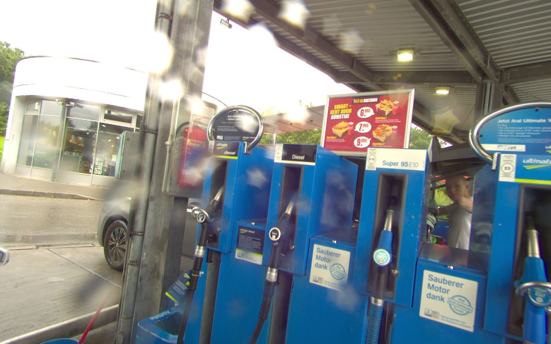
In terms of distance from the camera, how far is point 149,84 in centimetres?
215

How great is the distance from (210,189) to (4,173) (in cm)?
1699

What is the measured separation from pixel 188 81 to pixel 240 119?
2.47 feet

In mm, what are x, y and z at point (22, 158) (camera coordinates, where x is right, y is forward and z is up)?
(-12650, 14097, 1034)

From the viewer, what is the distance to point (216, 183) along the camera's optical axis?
6.26 ft

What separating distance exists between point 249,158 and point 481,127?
8104mm

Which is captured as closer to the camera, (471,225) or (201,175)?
(471,225)

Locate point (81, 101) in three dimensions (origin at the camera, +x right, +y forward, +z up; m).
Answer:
(-8.98, 13.01, 3.46)

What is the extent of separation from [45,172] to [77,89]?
3989 millimetres

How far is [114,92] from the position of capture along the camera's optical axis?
12842mm

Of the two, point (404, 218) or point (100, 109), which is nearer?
point (404, 218)

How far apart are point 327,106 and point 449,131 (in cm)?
1433

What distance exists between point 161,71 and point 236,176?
1105 mm

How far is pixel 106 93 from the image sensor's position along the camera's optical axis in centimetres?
1277

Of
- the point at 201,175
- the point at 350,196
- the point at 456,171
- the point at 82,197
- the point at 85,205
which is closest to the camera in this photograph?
the point at 350,196

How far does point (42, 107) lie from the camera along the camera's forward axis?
13.4 meters

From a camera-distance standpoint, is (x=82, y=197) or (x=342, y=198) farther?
(x=82, y=197)

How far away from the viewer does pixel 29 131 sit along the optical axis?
14.2 m

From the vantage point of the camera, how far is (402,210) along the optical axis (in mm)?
1939

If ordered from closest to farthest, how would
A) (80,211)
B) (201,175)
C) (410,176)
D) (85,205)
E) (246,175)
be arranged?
(410,176) → (246,175) → (201,175) → (80,211) → (85,205)

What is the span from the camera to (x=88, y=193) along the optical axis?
415 inches

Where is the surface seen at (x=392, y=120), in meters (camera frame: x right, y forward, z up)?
(0.55, 1.35, 0.27)

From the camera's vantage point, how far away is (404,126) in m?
1.23
